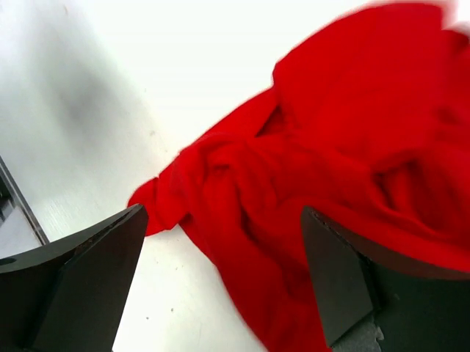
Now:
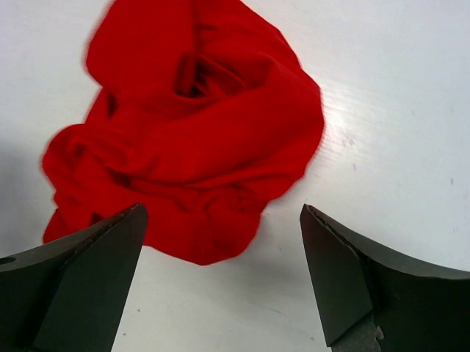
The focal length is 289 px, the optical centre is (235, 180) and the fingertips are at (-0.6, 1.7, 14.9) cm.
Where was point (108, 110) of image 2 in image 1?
[266, 121]
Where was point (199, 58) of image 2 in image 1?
[420, 159]
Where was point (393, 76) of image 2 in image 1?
out of view
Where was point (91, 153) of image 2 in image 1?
[233, 179]
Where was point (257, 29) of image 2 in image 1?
out of view
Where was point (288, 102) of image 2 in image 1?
out of view
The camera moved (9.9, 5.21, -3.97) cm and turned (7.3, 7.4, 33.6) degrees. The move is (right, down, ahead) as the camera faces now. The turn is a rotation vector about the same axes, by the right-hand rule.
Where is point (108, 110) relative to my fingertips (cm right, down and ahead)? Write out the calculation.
In image 1: (266, 121)
Lens distortion: small
Without the rotation = (266, 121) rotated by (-7.3, -7.4, -33.6) degrees = (204, 160)
Shift in x = 204 - 108 = 96 px
Pixels from centre = 204 - 235 = -31 px
Depth = (focal length × move right - pixels from centre × move ahead) / shift = (289 × 9.9 - (-31) × (-3.97)) / 96 = (2861.1 - 123.07) / 96 = 2738.03 / 96 = 28.5 cm
Right of the camera ≈ -12.7 cm
Down from the camera ≈ -7.0 cm
From the fingertips = (right, down, depth) - fingertips = (-12.7, -7.0, 28.5) - (-0.6, 1.7, 14.9) = (-12.1, -8.7, 13.6) cm
Between the fingers? no
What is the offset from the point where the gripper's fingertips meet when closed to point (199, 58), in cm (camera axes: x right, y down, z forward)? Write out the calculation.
In image 1: (420, 159)
Lens distortion: small
Without the rotation = (420, 159) rotated by (-7.3, -7.4, -33.6) degrees = (342, 114)
Shift in x = 342 - 199 = 143 px
Pixels from centre = 342 - 235 = 107 px
Depth = (focal length × move right - pixels from centre × move ahead) / shift = (289 × 9.9 - 107 × (-3.97)) / 143 = (2861.1 - (-424.79)) / 143 = 3285.89 / 143 = 23.0 cm
Right of the camera = (x - centre x) × depth / focal length = (199 - 235) × 23.0 / 289 = -2.9 cm
Down from the camera = (y - centre y) × depth / focal length = (58 - 180) × 23.0 / 289 = -9.7 cm
From the fingertips = (right, down, depth) - fingertips = (-2.9, -9.7, 23.0) - (-0.6, 1.7, 14.9) = (-2.3, -11.4, 8.1) cm
Between the fingers? no
